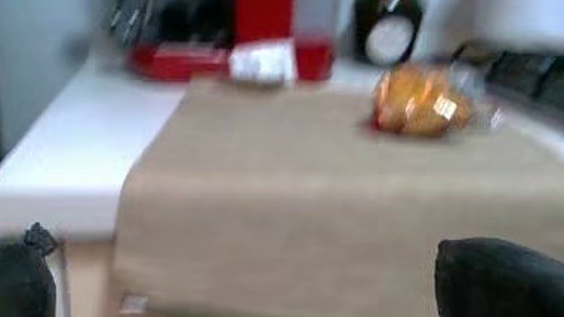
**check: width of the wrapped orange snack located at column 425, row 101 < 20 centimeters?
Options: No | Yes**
Yes

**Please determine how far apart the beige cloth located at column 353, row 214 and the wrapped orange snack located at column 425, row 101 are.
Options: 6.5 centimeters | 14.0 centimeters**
14.0 centimeters

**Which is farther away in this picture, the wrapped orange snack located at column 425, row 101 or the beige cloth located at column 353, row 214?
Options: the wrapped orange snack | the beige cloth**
the wrapped orange snack

